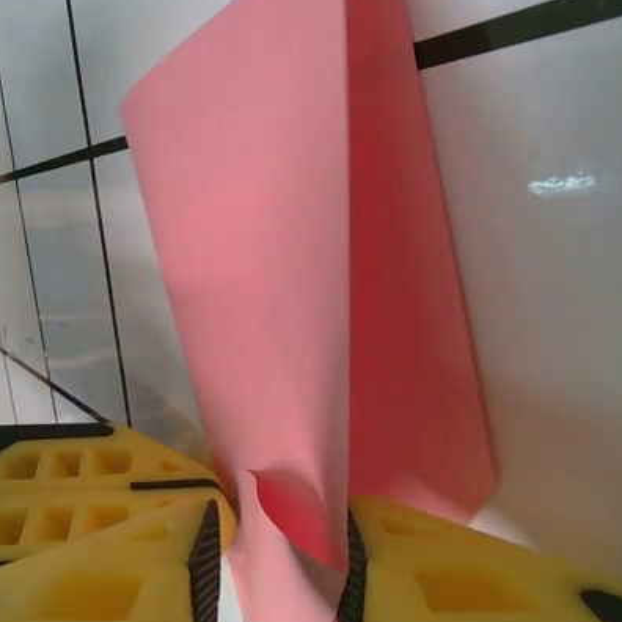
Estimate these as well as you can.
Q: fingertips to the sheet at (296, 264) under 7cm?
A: Yes.
